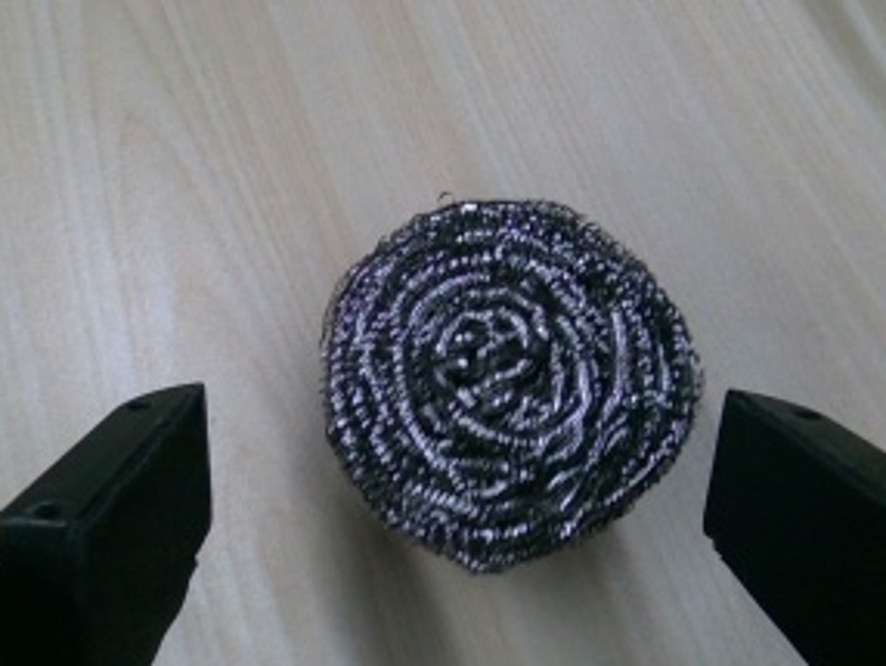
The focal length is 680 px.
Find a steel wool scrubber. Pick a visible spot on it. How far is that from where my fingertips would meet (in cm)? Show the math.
Where the fingertips would meet: at (445, 410), depth ≈ 11.2 cm
Steel wool scrubber: at (506, 407), depth ≈ 10.1 cm
Forward = object depth − fingertip depth = 10.1 − 11.2 = -1.1 cm
Right of the fingertips ≈ 0.8 cm
Down from the fingertips ≈ -0.1 cm
Distance = √(forward² + right² + down²) = √((-1.1)² + 0.8² + (-0.1)²) = 1.4 cm
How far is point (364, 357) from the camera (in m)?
0.105
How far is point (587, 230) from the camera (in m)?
0.110
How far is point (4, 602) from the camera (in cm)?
6.3
